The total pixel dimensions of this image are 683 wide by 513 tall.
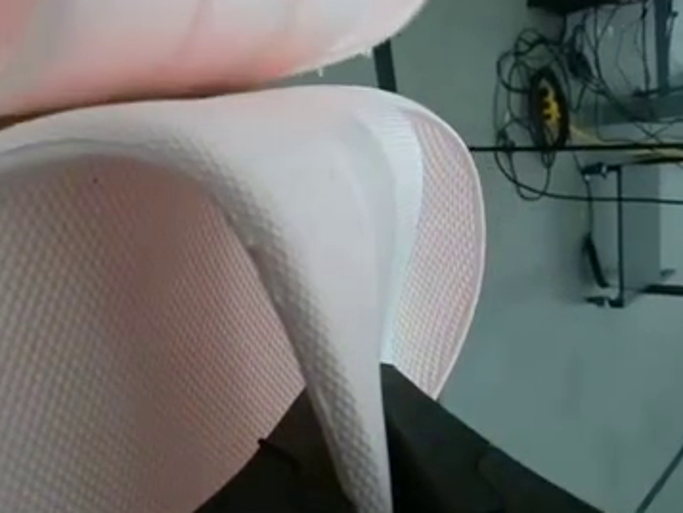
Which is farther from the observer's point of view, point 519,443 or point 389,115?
point 519,443

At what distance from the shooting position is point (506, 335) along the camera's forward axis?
6.555ft

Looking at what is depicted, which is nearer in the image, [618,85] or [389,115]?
[389,115]

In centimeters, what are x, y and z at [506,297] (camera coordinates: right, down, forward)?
(51.2, 13.1, 198.7)

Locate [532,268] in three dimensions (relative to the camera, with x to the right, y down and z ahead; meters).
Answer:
(0.625, 0.043, 2.096)

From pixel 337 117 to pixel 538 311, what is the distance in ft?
7.010

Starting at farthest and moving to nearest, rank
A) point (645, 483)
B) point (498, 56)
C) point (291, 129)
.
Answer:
point (645, 483), point (498, 56), point (291, 129)

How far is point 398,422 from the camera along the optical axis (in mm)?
81

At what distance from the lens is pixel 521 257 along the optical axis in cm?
204.3

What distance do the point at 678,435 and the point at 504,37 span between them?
2337mm

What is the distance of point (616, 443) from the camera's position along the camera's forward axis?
2654 mm

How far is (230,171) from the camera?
74mm

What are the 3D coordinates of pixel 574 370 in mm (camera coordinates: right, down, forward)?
(862, 425, 2353)

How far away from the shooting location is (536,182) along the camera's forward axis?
82.27 inches

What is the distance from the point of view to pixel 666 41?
2.220 metres

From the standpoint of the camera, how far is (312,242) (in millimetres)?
79

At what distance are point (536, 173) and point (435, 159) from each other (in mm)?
2041

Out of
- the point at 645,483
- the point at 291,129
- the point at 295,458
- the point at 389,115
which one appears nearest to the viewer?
the point at 295,458

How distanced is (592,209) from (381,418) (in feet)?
8.163

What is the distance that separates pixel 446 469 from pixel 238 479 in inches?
0.89

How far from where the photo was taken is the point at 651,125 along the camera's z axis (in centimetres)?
223.6

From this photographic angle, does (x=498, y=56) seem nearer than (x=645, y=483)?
Yes

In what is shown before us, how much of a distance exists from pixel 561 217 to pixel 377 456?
7.526 ft
